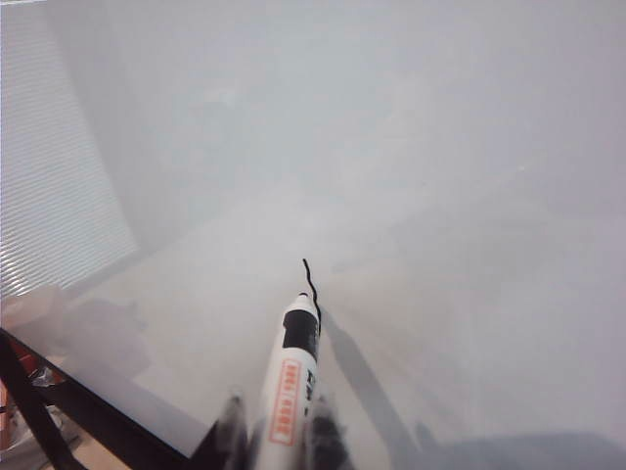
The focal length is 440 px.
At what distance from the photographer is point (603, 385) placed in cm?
13.9

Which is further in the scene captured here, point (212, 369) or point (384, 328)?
point (212, 369)

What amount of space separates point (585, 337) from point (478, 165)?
6.1 cm

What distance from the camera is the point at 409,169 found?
0.514 ft

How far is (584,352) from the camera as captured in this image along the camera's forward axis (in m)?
0.138

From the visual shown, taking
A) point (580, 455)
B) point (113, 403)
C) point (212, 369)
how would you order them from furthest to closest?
point (113, 403) > point (212, 369) > point (580, 455)

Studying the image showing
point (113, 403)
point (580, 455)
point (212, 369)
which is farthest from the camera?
point (113, 403)

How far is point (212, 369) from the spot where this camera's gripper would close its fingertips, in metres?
0.231

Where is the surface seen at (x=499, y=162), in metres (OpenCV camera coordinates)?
(0.055, -0.022, 0.137)

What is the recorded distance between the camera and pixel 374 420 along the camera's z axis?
22.0 cm

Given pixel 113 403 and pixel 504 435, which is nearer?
pixel 504 435

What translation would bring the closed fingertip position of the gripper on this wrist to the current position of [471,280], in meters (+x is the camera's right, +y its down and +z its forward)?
(0.062, -0.021, 0.057)

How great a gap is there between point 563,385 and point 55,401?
0.592 metres

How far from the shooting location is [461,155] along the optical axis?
0.143 meters

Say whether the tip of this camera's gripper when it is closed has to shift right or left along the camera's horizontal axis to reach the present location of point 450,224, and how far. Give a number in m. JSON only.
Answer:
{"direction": "right", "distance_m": 0.054}

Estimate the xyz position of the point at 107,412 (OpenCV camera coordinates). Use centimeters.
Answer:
(-24.2, 20.5, 51.3)

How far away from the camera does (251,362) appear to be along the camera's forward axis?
0.272m

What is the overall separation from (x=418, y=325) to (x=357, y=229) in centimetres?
4.5

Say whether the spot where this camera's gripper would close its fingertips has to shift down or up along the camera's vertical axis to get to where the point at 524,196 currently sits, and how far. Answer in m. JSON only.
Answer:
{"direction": "up", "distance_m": 0.048}

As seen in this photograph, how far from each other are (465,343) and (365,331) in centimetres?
4.6

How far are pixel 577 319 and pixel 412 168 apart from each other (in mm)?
70

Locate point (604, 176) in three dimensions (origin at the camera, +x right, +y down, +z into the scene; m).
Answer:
(0.077, -0.015, 0.120)

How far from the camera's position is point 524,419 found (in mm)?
164

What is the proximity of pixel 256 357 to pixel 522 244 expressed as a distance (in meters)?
0.177

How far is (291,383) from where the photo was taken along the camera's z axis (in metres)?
0.113

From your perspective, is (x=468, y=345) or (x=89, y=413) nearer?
(x=468, y=345)

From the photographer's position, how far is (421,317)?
174mm
